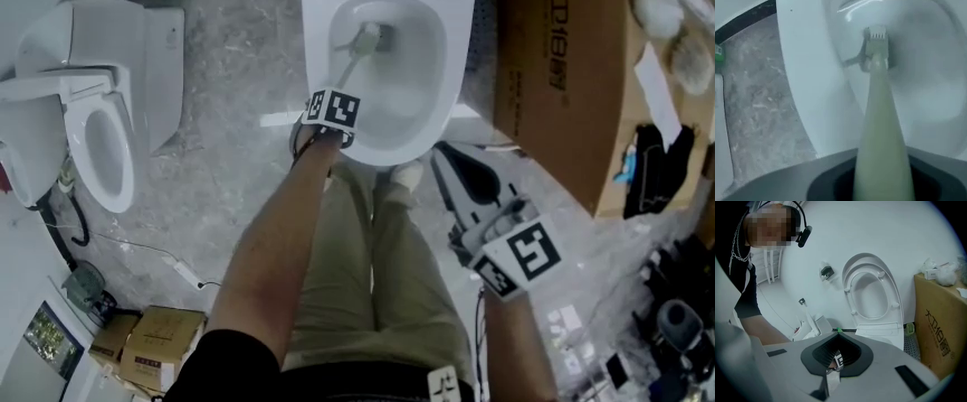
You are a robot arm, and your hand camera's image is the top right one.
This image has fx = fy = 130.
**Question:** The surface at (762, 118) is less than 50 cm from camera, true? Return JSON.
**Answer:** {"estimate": false}

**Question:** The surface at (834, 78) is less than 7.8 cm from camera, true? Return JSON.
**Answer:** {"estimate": false}

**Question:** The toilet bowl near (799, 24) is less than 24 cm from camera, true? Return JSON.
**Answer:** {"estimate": true}

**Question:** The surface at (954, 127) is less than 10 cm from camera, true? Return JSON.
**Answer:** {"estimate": false}

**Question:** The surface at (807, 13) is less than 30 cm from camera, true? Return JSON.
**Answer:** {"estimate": true}

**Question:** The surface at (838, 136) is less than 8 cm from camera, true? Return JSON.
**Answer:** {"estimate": false}

